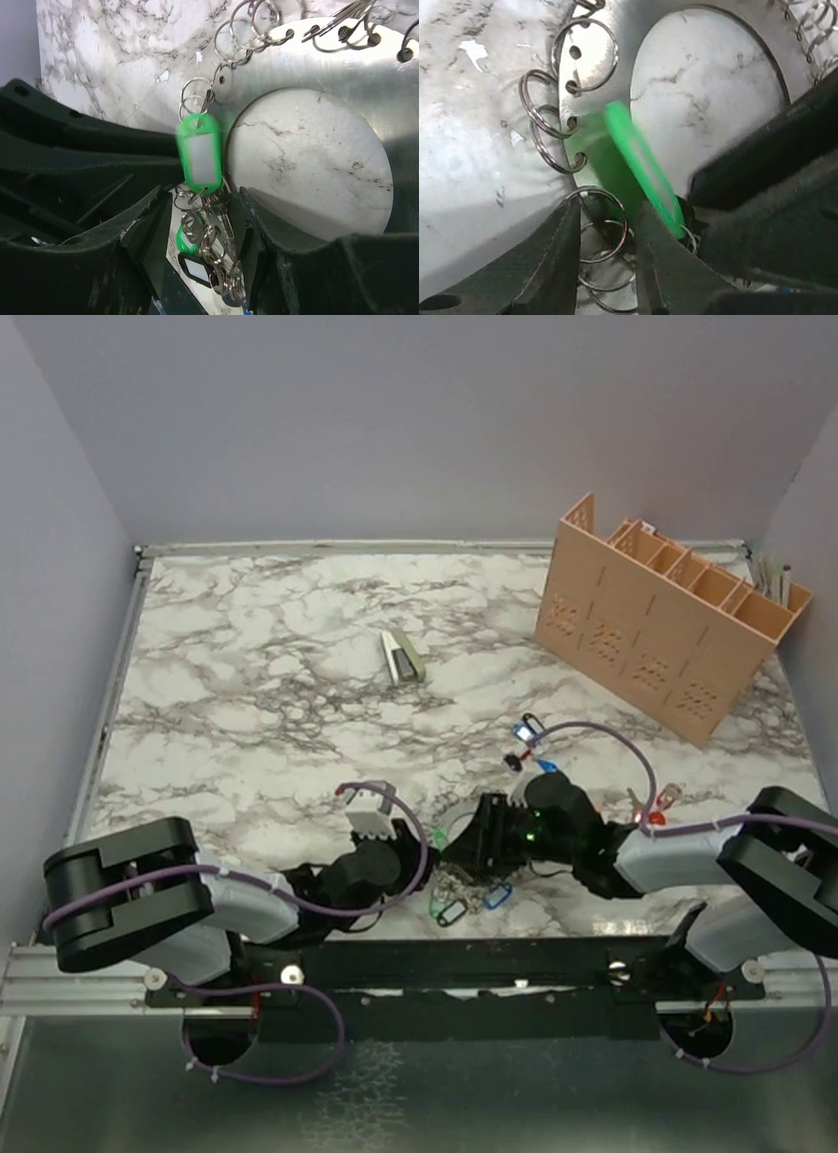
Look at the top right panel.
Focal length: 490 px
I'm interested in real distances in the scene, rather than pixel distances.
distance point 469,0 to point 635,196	8 cm
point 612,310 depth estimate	16 cm
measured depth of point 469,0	14 cm
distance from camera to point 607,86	17 cm
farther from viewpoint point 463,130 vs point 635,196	point 635,196
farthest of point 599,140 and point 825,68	point 825,68
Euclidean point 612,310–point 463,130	7 cm
